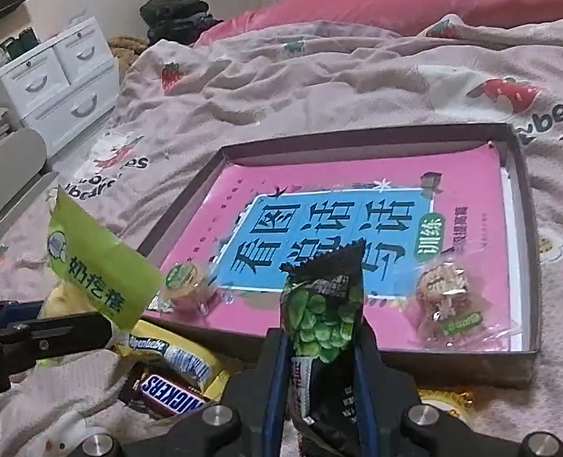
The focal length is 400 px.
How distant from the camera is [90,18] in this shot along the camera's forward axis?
139.0 centimetres

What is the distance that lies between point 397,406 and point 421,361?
109 mm

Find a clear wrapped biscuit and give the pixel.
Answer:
[449, 303]

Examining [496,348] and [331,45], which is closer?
[496,348]

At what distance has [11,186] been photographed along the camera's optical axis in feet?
3.69

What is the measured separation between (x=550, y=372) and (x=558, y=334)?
2.4 cm

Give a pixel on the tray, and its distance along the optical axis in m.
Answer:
(531, 250), 0.196 m

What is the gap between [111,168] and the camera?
1.815 ft

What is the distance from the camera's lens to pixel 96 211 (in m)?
0.47

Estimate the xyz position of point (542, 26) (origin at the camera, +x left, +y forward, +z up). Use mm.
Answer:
(-362, 417, 296)

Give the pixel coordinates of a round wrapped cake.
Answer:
(189, 283)

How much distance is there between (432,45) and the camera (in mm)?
505

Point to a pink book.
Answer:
(358, 232)

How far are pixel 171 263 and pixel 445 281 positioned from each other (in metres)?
0.24

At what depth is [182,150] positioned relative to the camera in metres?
0.52

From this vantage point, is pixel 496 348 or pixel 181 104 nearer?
pixel 496 348

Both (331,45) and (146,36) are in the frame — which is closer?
(331,45)

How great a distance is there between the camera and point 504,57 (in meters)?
0.40

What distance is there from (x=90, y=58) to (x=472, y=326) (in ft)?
5.67

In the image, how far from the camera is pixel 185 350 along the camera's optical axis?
9.13 inches

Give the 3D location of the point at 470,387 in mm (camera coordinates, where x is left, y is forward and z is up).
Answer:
(-96, 175, -82)
